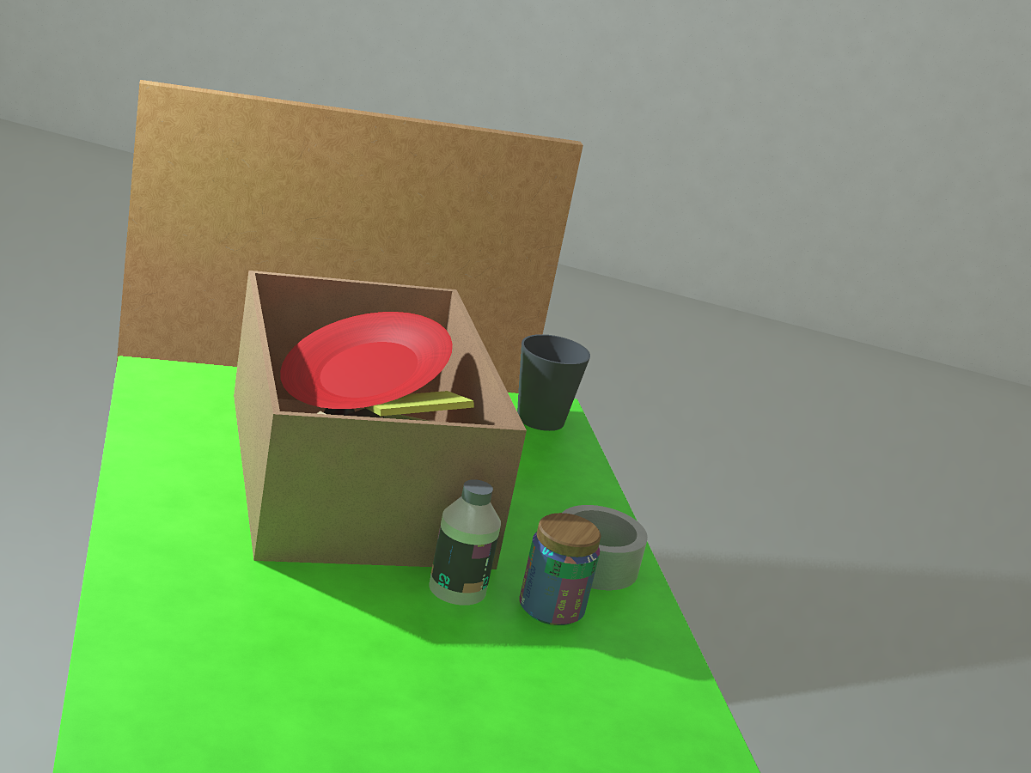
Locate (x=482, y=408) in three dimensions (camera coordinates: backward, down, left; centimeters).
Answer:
(-161.4, 2.5, 3.7)

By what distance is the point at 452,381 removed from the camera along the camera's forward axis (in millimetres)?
1758

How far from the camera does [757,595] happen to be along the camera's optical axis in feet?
10.69

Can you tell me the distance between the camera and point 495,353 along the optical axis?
2243 mm

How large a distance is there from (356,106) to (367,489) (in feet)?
12.42

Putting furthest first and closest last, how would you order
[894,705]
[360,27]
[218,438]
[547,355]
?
[360,27] → [894,705] → [547,355] → [218,438]

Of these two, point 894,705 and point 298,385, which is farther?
point 894,705

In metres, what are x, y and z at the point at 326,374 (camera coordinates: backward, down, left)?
(-1.647, -0.013, 0.218)

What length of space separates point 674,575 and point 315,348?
1764 millimetres

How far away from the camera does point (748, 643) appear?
3.07 meters

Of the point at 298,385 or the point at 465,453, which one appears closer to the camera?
the point at 465,453

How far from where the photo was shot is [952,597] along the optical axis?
11.232 ft

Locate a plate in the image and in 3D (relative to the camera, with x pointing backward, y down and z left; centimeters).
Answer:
[366,360], at (-166.1, -3.1, 17.4)

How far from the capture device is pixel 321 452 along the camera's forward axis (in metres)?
1.43

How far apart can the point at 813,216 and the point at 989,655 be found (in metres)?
2.00

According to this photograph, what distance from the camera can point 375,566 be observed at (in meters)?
1.50

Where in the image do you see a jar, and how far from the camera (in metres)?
(560,569), 1.427 metres

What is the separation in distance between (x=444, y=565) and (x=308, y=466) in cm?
17.1

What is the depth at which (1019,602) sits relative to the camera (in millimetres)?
3464
